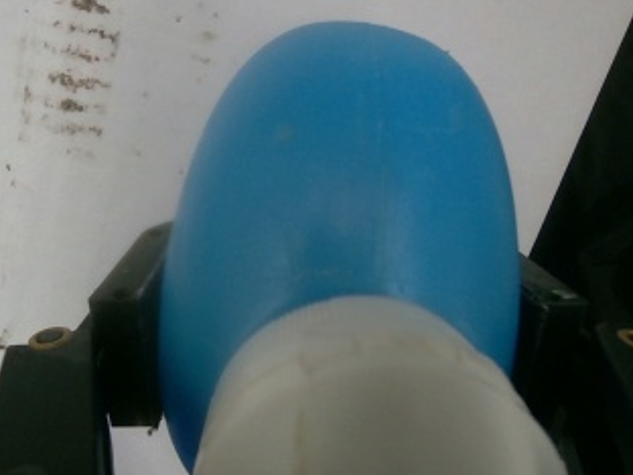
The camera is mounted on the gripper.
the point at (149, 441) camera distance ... 24 centimetres
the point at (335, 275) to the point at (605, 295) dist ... 37 centimetres
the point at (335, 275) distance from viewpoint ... 7 centimetres
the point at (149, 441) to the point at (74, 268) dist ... 11 centimetres
